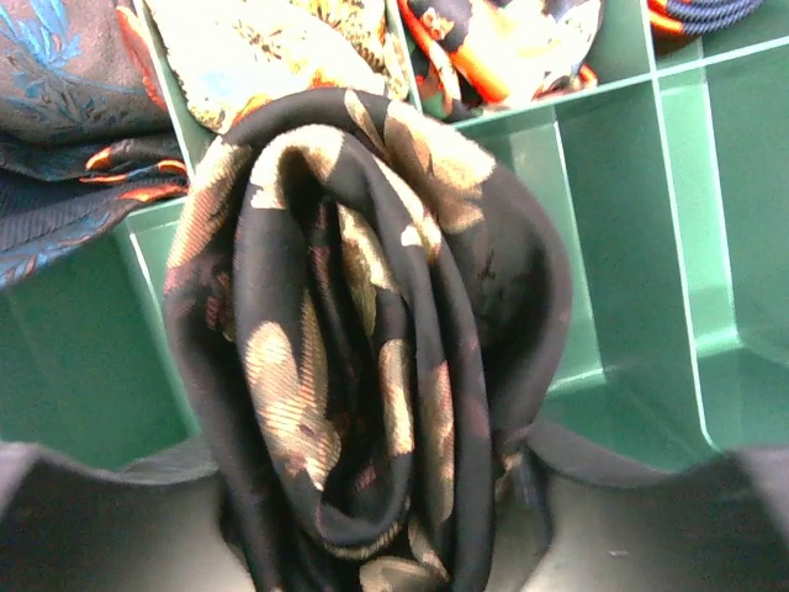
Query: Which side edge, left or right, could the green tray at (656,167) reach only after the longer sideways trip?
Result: Left.
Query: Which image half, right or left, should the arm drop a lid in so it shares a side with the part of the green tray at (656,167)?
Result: Right.
